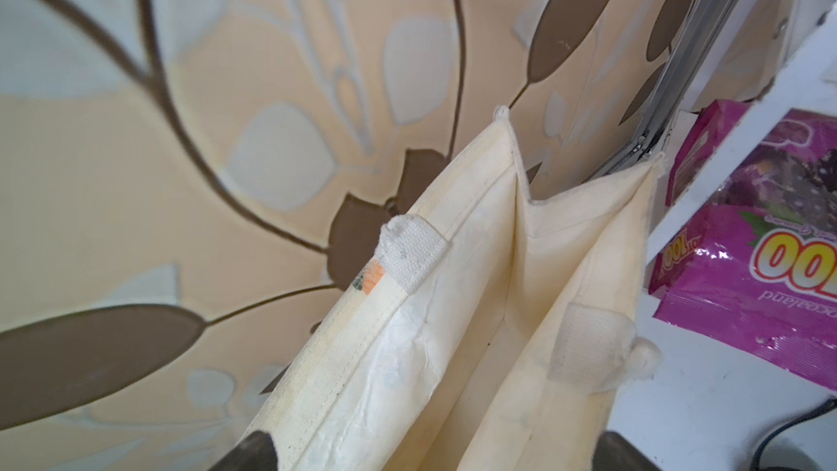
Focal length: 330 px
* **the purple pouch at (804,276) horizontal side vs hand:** Right.
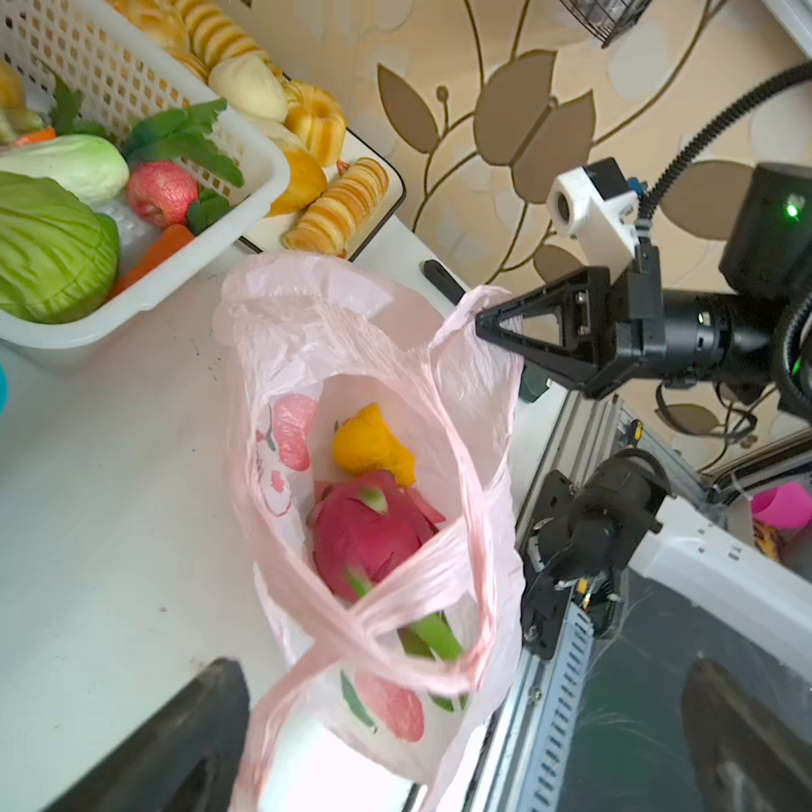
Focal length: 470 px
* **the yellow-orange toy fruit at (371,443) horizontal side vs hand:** Left.
